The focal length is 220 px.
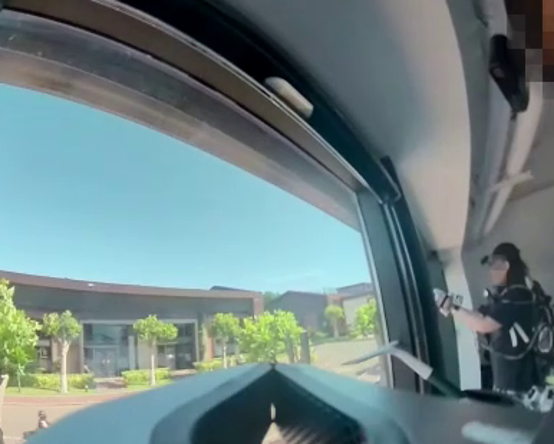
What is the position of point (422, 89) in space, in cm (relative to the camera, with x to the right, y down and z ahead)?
(27.6, -26.1, 35.5)

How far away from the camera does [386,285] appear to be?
0.488 m

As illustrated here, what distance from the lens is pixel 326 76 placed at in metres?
0.343

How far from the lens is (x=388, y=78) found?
1.118ft

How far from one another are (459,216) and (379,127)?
0.792 m

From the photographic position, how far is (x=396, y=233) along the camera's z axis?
20.53 inches

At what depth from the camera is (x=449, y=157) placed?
52.7 centimetres

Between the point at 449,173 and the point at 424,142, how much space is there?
210 mm

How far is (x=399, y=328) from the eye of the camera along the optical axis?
441mm

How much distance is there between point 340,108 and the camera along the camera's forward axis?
1.316ft

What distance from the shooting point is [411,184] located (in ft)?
2.138

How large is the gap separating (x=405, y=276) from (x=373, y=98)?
0.398m

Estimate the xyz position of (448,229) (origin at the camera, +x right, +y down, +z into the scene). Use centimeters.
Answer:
(93.6, 0.7, 103.1)

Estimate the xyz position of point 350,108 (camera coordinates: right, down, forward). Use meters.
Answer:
(0.143, -0.224, 0.404)

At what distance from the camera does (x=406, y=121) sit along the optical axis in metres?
0.428
